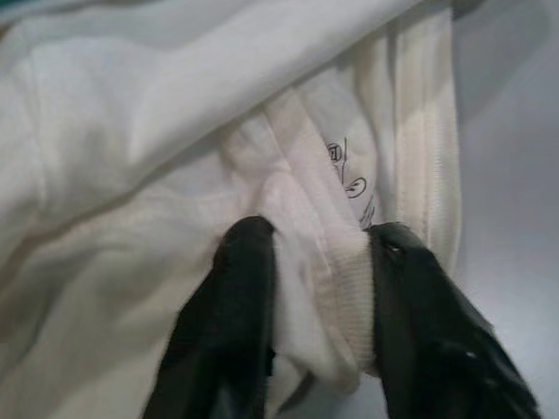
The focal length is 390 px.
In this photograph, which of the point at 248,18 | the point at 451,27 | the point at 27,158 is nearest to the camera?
the point at 27,158

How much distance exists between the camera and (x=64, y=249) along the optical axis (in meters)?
0.09

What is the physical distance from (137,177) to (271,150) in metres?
0.04

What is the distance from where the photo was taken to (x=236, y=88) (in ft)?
0.31

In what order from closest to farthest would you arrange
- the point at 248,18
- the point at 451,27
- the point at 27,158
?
the point at 27,158 < the point at 248,18 < the point at 451,27

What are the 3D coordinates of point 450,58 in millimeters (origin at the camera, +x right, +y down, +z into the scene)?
(58, -52, 128)

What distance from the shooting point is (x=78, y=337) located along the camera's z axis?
0.317ft

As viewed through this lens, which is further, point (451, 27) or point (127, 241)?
point (451, 27)

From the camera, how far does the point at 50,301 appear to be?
0.320 feet

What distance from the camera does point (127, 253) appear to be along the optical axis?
9.6cm

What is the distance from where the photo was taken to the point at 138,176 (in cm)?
9.3

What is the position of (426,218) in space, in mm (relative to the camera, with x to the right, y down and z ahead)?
(42, 3, 109)

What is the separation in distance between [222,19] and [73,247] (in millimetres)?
70

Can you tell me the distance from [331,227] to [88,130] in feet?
0.19

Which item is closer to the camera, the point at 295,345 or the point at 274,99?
the point at 295,345

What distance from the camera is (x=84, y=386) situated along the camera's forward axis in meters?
0.10

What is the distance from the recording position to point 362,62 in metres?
0.12

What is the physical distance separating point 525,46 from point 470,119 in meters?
0.04

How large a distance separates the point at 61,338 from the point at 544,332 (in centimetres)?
13.4

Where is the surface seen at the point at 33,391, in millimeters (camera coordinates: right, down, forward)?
(-61, 45, 95)

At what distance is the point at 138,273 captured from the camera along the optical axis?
9.8 cm
